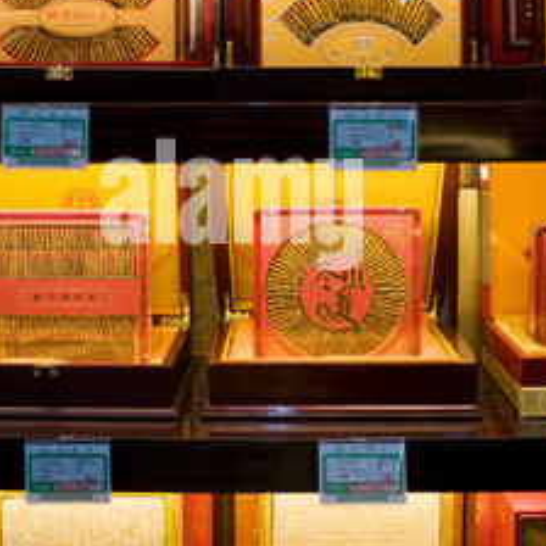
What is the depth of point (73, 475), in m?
1.237
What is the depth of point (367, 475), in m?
1.229
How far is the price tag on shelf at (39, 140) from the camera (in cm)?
118.3
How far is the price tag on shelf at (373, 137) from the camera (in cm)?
118.0
